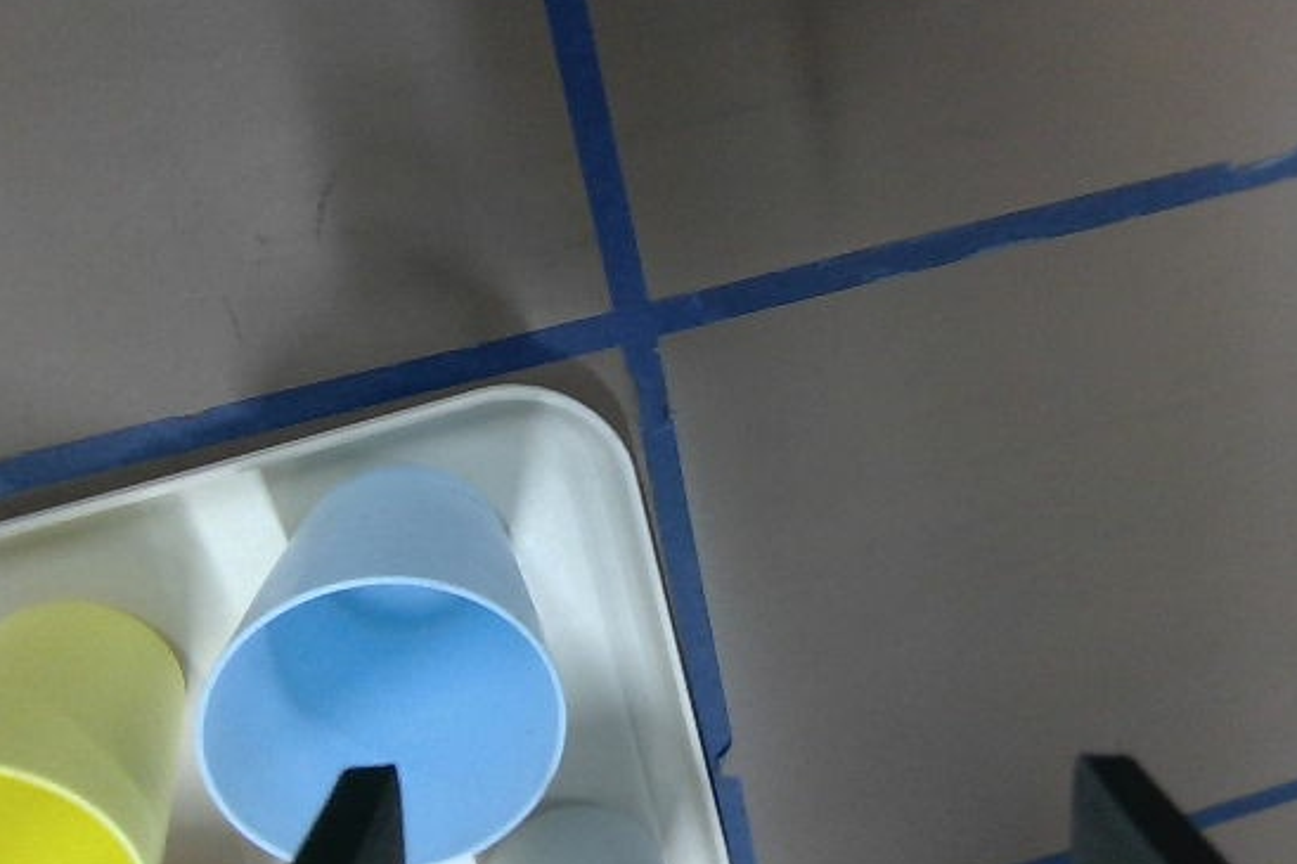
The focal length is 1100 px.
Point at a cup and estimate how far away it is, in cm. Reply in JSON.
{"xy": [389, 647], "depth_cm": 30.1}
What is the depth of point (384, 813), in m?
0.136
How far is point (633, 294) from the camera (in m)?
0.295
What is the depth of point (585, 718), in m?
0.338
